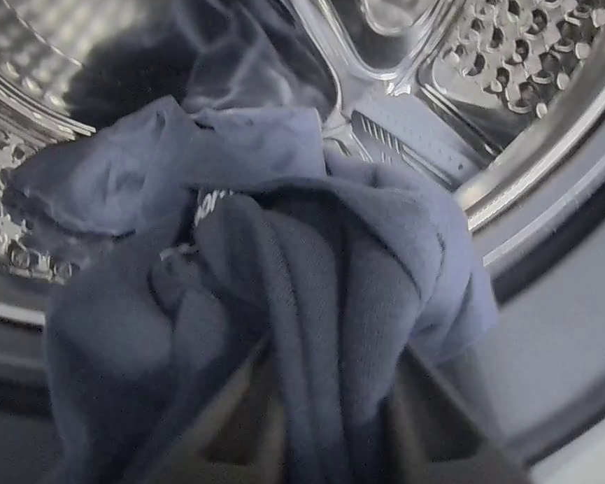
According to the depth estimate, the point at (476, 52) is 24 cm from the camera.
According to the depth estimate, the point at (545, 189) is 11 cm from the camera.
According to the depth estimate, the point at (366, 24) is 26 cm from the camera.
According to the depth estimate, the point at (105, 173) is 21 cm from the camera.
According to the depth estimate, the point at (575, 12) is 16 cm from the camera.
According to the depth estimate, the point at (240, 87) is 28 cm from the camera.
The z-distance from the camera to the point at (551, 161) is 11 cm.
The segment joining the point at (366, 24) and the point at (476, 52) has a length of 10 cm.
